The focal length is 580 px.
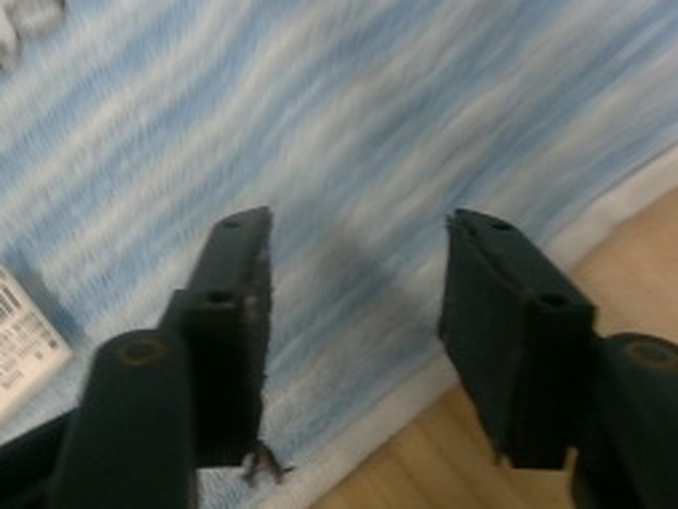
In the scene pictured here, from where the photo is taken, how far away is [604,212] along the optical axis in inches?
5.10

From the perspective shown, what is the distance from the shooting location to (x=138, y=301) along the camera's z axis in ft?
0.418

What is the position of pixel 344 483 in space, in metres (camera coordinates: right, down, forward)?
(0.001, 0.049, 0.126)

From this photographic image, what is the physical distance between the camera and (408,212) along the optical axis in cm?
12.9

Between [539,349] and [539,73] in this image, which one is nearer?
[539,349]

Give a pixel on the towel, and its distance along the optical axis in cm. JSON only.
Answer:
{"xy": [339, 73], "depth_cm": 13.0}

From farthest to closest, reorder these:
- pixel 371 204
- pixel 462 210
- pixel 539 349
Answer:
pixel 371 204
pixel 462 210
pixel 539 349

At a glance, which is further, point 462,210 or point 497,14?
point 497,14

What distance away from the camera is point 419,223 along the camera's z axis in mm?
129

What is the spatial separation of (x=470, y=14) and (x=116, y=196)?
0.089m

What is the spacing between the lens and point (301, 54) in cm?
13.0

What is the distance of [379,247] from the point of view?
128 mm

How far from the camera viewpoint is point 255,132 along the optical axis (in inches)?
5.07

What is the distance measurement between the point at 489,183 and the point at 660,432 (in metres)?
0.077

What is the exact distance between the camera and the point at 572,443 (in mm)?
78

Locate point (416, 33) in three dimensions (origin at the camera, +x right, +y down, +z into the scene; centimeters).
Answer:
(1.7, -5.0, 13.0)

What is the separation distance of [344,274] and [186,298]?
0.056 m

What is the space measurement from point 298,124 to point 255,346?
0.209 feet
